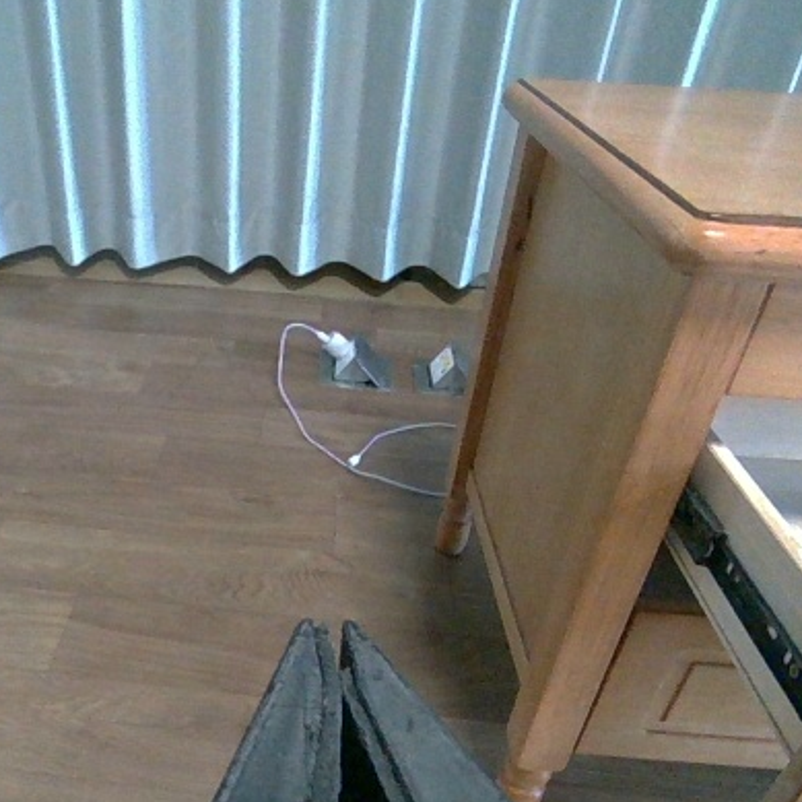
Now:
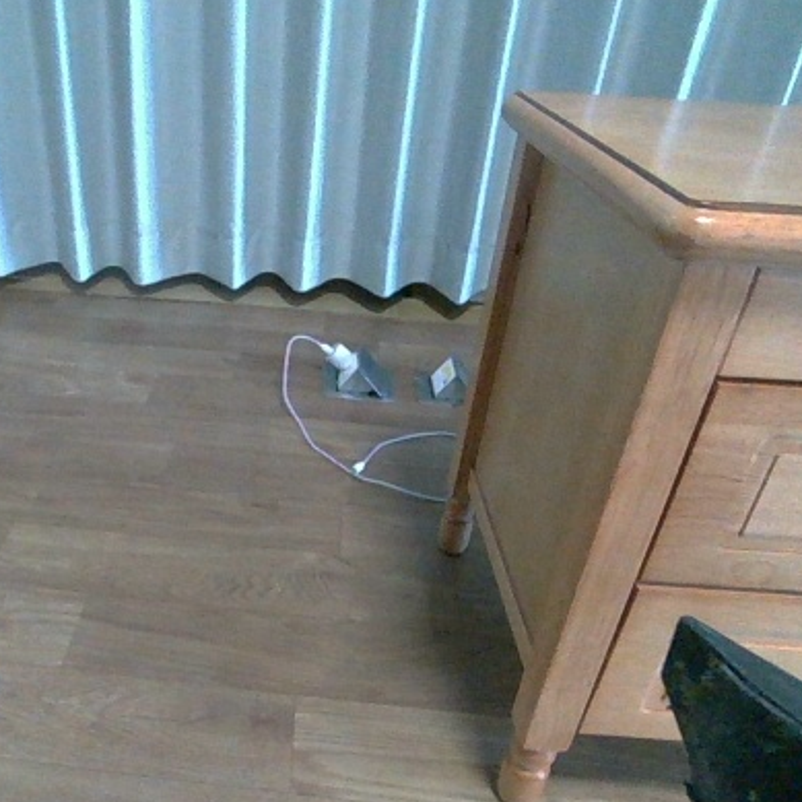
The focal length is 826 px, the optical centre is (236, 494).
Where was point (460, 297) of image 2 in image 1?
[461, 281]
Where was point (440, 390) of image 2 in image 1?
[438, 379]
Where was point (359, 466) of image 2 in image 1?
[355, 460]
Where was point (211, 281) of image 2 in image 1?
[207, 264]
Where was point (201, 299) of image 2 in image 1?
[196, 284]
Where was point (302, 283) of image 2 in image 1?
[298, 266]
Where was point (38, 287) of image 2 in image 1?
[31, 271]
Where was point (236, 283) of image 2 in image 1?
[232, 266]
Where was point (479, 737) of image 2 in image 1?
[473, 744]
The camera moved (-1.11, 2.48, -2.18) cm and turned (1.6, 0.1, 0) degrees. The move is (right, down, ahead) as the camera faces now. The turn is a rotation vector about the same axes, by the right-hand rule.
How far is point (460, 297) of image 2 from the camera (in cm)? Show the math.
In image 1: (461, 281)
Lens distortion: small
With the camera's turn undone = (461, 281) rotated by (-1.6, -0.1, 0) degrees = (458, 306)
Disparity in y = 306 - 297 = 9 px, too small to triangulate
Depth by eye ≈ 171.0 cm
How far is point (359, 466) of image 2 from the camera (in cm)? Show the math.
In image 1: (355, 460)
Lens distortion: small
With the camera's turn undone = (355, 460) rotated by (-1.6, -0.1, 0) degrees = (353, 483)
Disparity in y = 483 - 466 = 17 px
Pixels from centre = 483 - 494 = -11 px
Depth = (focal length * move down - pixels from centre * move ahead) / disparity = (826 * 2.48 - (-11) * (-2.18)) / 17 = (2048.48 - 23.98) / 17 = 2024.5 / 17 = 119.1 cm
